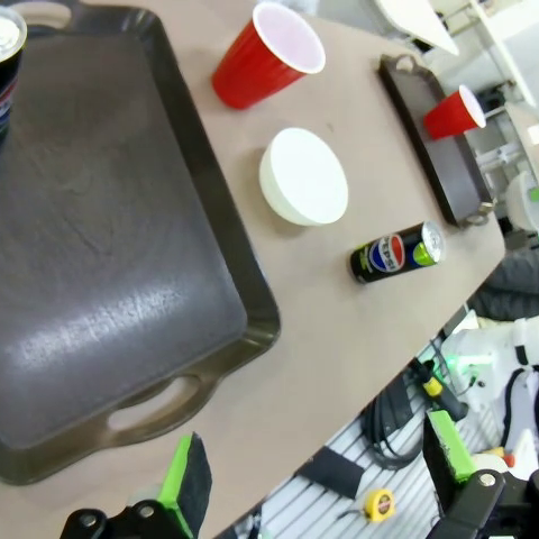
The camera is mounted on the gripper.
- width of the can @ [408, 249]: 5 centimeters
